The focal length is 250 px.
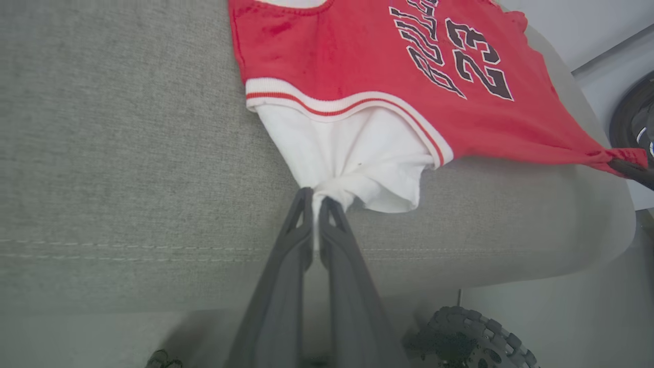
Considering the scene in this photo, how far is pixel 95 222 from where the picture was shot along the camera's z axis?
4.51 inches

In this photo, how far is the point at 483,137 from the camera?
0.22 metres

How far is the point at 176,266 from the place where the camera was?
129 millimetres

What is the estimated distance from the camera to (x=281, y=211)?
152mm

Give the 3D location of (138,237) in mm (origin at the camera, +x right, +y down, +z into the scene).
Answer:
(-94, 31, 121)

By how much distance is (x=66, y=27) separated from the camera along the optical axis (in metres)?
0.12

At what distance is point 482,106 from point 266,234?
8.97 inches

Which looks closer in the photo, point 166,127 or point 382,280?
point 166,127

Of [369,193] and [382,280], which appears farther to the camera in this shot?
[382,280]

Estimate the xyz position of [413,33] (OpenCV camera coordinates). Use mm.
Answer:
(80, -135, 232)

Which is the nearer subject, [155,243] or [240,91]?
[155,243]

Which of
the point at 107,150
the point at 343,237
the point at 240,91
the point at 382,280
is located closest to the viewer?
the point at 343,237

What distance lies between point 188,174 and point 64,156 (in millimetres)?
56

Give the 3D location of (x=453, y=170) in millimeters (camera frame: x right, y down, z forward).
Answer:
(110, -5, 217)

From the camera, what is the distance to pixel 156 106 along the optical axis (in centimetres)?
13.4

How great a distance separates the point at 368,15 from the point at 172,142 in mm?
185

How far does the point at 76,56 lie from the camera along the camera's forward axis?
122mm

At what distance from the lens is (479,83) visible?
0.839 ft

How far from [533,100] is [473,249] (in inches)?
8.04

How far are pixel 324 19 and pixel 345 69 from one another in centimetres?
4.5

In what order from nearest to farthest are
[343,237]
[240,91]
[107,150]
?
1. [343,237]
2. [107,150]
3. [240,91]

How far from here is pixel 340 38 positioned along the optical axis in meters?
0.19
